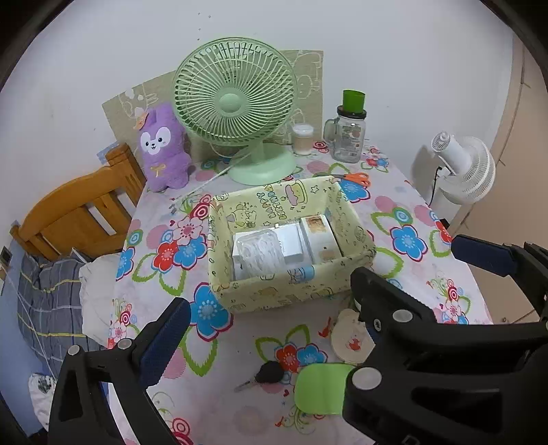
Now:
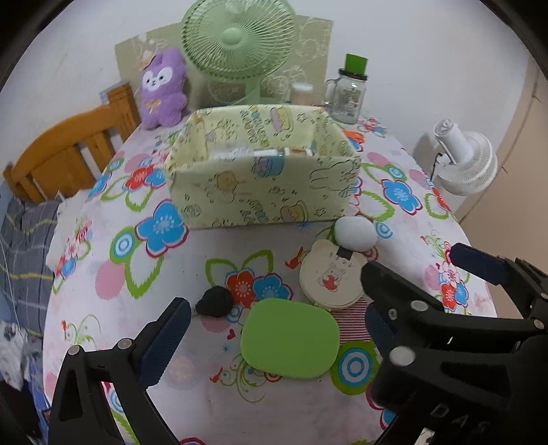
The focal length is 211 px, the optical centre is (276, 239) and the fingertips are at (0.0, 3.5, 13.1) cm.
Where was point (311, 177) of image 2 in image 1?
[335, 274]
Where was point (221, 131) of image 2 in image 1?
[240, 212]
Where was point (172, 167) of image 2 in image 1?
[220, 289]
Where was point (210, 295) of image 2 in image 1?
[265, 369]
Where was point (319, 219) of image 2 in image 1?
[341, 291]
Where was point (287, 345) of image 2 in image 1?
[328, 395]
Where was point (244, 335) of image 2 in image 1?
[296, 393]
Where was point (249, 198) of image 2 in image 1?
[286, 294]
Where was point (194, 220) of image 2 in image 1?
[239, 310]
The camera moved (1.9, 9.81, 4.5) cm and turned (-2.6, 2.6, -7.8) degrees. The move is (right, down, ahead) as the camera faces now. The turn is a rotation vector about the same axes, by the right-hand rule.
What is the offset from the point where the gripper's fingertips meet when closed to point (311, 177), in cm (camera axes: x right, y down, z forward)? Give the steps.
Match in image 1: (335, 274)
Lens distortion: small
Without the rotation = (335, 274) rotated by (2.6, -2.6, 7.8) degrees = (320, 271)
Shift in y = 271 - 177 = 94 px
Pixels from centre = 271 - 239 = 32 px
Depth = (focal length × move down - pixels from centre × move ahead) / shift = (211 × 9.81 - 32 × 4.5) / 94 = (2069.91 - 144) / 94 = 1925.91 / 94 = 20.5 cm
Right of the camera ≈ 3.5 cm
Down from the camera ≈ -6.3 cm
Offset = (right, down, depth) - fingertips = (3.5, -6.3, 20.5) - (0.0, 3.5, 13.1) = (3.5, -9.8, 7.4) cm
Between the fingers? no
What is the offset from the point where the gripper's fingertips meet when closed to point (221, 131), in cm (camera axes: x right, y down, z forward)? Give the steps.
Match in image 1: (240, 212)
Lens distortion: too large to triangulate
Depth ≈ 28.2 cm
Right of the camera ≈ -8.4 cm
Down from the camera ≈ -16.4 cm
Offset = (right, down, depth) - fingertips = (-8.4, -16.4, 28.2) - (0.0, 3.5, 13.1) = (-8.4, -19.9, 15.1) cm
Between the fingers? no
